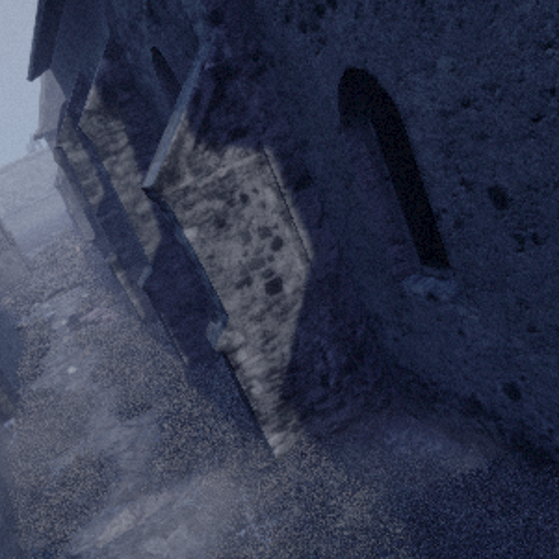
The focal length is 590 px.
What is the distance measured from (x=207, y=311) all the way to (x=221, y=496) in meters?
4.38

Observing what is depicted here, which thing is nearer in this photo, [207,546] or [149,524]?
[207,546]

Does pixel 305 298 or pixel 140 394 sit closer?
pixel 305 298

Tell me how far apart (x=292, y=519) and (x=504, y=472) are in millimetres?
2293

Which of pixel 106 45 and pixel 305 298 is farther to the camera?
pixel 106 45

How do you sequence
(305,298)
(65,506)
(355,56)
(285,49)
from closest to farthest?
(355,56) < (285,49) < (305,298) < (65,506)

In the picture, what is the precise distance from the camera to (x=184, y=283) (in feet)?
35.6

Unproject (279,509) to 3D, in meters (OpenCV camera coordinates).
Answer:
(0.00, 2.58, 6.40)

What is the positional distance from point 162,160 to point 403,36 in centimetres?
287

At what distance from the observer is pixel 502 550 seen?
4944 mm

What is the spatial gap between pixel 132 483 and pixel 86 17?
26.2ft

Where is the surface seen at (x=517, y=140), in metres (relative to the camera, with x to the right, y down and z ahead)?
(1.51, -0.86, 3.84)

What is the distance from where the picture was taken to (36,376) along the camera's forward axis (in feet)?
52.6

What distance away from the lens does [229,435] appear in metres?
8.56

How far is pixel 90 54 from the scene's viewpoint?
12094mm

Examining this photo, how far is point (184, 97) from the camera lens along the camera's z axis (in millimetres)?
6506

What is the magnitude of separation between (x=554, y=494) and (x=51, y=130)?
3918cm

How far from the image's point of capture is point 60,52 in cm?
1504

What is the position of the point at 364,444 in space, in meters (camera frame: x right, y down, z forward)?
(1.10, 2.14, 7.42)

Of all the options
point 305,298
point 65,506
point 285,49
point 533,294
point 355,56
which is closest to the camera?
point 533,294

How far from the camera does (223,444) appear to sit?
329 inches

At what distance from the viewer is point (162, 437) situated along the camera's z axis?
9.07 m

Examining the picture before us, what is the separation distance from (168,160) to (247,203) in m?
0.97
